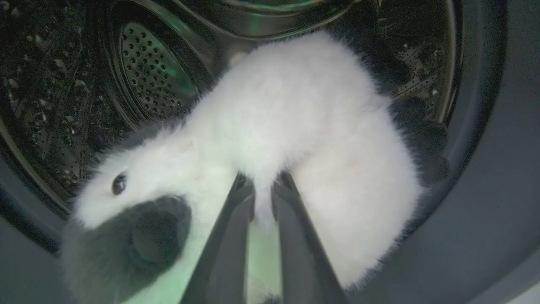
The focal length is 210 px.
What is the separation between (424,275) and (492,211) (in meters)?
0.056

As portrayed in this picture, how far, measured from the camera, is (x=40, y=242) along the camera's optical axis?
0.135 metres

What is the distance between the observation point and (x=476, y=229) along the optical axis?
103mm

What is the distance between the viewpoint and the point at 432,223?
0.128m

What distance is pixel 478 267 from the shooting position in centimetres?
9.8

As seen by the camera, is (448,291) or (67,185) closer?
(448,291)

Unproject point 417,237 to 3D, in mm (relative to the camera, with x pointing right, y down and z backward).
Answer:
(100, 60, -133)

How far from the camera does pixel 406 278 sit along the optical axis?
0.129 m

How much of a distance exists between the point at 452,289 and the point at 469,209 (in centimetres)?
4.5

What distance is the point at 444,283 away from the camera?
11.1cm

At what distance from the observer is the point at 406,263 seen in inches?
5.26

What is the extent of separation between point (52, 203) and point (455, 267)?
0.912 ft

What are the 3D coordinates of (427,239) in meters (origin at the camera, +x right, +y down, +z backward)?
(0.102, 0.059, -0.127)

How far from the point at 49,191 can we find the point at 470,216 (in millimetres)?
290

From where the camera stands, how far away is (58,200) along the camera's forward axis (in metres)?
0.159

